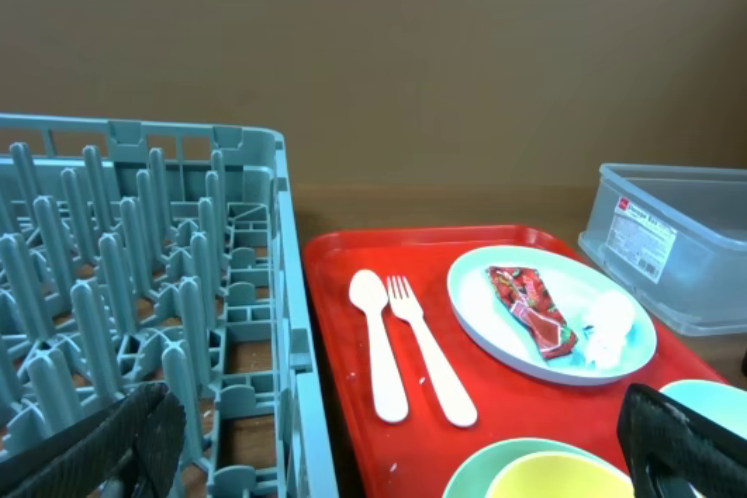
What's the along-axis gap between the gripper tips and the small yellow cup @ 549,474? about 5.8cm
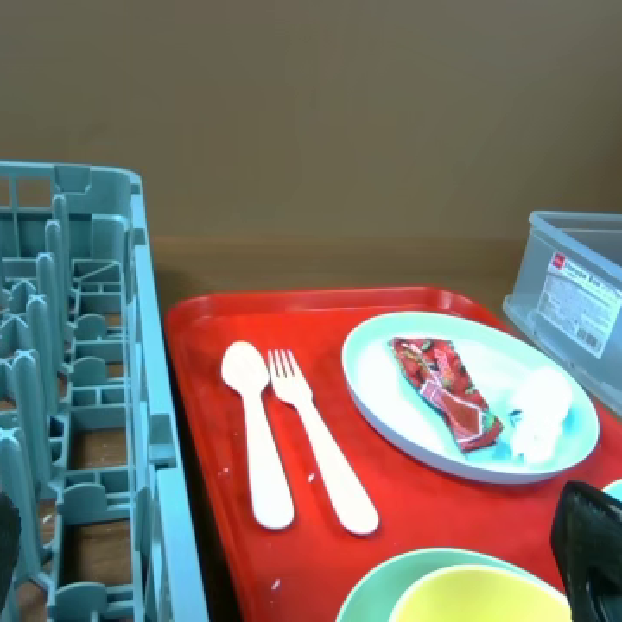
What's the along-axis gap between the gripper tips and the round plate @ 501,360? about 32.9cm
